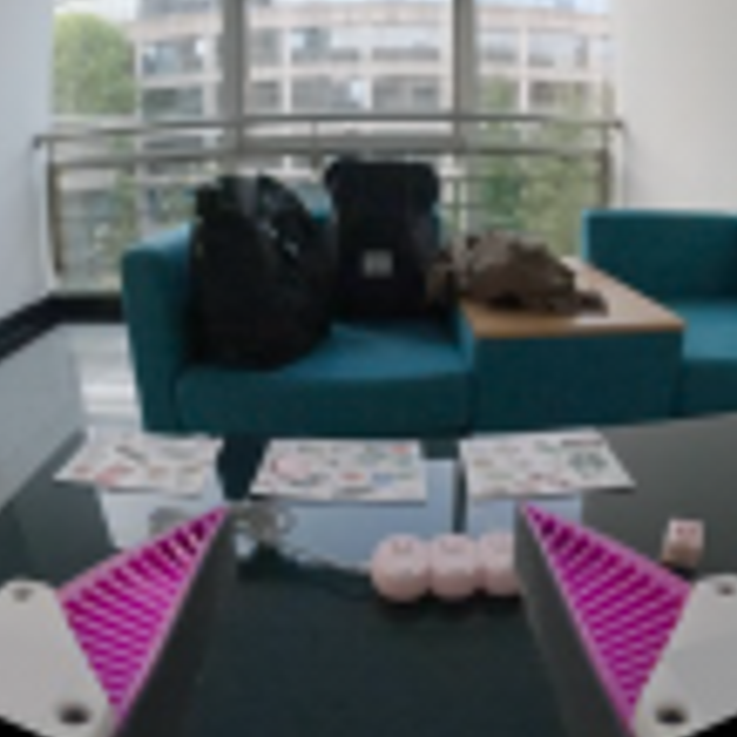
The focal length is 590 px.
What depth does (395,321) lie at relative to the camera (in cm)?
150.7

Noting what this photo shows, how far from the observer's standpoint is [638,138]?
2.591 metres

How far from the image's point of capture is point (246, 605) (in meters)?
0.523

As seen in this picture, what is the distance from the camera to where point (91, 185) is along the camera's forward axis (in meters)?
3.113

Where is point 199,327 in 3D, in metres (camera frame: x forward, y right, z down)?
(1.234, -0.362, -0.081)

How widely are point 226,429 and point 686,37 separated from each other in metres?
2.361

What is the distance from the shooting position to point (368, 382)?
1.145 m

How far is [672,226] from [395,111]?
176.2cm

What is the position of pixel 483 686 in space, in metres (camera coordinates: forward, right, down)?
(0.423, 0.091, 0.262)

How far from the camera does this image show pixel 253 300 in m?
1.155

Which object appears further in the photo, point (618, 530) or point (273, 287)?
point (273, 287)

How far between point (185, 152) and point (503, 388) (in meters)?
2.619

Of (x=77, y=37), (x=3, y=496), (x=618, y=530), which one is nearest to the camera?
(x=618, y=530)

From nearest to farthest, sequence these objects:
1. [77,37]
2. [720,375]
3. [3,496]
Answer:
[720,375]
[3,496]
[77,37]

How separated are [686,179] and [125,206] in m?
2.967

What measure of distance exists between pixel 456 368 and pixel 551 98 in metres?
2.432

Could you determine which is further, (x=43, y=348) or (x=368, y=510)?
(x=43, y=348)

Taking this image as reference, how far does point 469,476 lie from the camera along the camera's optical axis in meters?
0.740

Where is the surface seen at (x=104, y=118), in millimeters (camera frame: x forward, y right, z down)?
(3064, -1596, -1451)

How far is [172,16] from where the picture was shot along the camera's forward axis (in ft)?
9.376

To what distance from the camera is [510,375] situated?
1132mm

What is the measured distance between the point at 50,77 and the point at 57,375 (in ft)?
6.407
